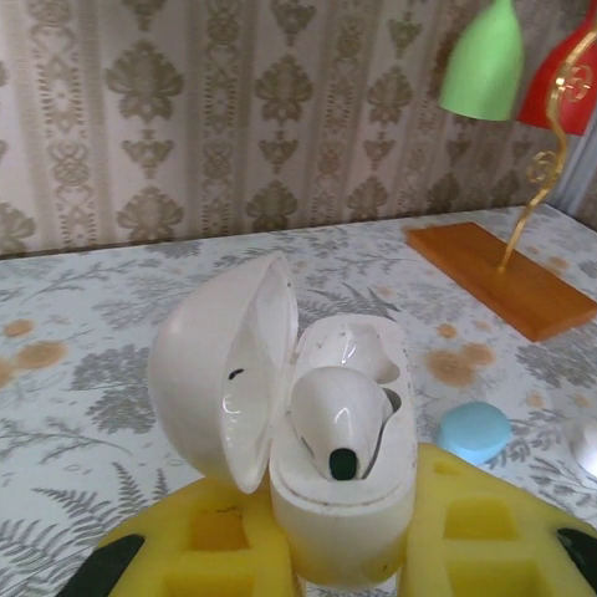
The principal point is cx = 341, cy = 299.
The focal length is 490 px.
Q: Along the camera axes (x right, y down, z forward), how far is the lid from the camera in each direction? Give signed values in cm.
A: (-1.5, 0.8, 6.0)
